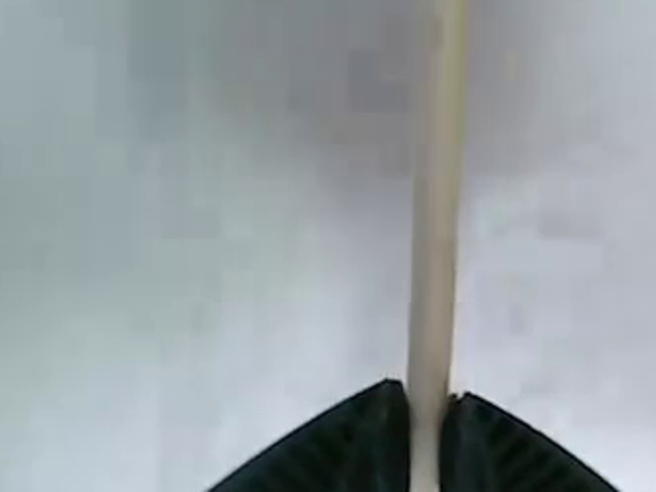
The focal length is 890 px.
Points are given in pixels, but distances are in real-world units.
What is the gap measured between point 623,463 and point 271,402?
0.07 meters

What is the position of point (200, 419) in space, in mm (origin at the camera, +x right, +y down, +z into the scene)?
(-24, 33, 174)

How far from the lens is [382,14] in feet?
0.53

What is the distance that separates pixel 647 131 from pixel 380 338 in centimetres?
6.6

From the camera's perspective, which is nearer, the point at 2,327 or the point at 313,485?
the point at 313,485

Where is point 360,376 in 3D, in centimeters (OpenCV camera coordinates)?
(0.6, 2.5, 17.4)

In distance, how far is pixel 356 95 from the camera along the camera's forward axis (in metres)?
0.17

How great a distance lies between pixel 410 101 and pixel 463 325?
4.4 centimetres

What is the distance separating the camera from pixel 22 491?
17.5 centimetres

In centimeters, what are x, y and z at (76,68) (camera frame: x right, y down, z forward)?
(-4.3, -3.1, 16.4)

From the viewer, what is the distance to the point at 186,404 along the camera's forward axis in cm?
17.4

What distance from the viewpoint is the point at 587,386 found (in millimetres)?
173

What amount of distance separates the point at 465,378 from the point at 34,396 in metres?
0.08

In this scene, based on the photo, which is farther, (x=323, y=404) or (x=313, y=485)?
(x=323, y=404)

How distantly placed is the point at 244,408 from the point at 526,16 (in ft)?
0.30

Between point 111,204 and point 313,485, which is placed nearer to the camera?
point 313,485

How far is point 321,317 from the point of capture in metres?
0.17

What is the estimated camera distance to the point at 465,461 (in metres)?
0.12

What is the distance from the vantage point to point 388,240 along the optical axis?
170mm

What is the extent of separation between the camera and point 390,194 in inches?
6.62
